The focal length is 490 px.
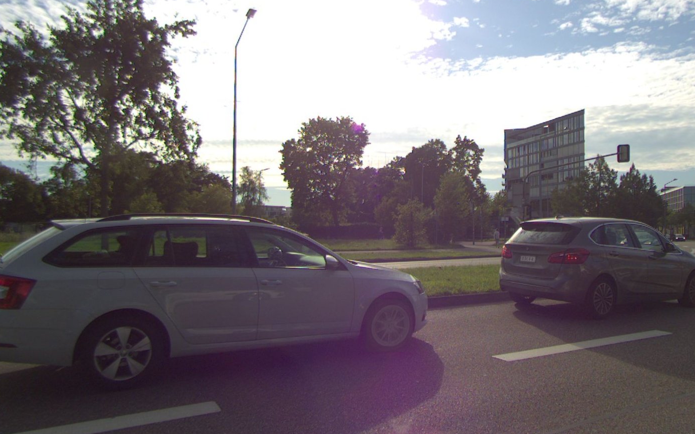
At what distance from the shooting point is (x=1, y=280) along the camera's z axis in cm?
425

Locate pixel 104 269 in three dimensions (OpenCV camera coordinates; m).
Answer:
(-2.06, 0.43, 4.34)

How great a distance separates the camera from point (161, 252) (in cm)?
518

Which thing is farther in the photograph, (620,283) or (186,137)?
(186,137)

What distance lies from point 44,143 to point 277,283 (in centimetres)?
2021

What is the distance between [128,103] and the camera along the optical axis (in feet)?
68.0

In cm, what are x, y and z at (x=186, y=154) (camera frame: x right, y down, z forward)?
(-669, -252, 2112)

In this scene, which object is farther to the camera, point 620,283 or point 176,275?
point 620,283

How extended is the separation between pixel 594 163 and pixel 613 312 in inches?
3116

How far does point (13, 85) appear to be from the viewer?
18079 mm

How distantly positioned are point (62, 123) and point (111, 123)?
2499 mm

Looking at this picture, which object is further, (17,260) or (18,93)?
(18,93)

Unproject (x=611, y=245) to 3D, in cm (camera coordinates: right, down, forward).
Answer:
(425, 44, 762)

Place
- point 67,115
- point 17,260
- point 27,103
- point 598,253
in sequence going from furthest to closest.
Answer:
1. point 67,115
2. point 27,103
3. point 598,253
4. point 17,260

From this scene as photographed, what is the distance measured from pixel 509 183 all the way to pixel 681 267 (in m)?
26.9

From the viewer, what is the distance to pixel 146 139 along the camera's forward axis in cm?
2171

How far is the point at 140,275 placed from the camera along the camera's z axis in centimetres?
441

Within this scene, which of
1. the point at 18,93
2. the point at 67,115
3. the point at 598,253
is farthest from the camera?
the point at 67,115

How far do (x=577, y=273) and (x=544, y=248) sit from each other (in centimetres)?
60

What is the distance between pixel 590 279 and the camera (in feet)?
24.0

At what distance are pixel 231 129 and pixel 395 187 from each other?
56.9 meters

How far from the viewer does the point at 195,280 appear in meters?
4.59

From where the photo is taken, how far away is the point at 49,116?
794 inches
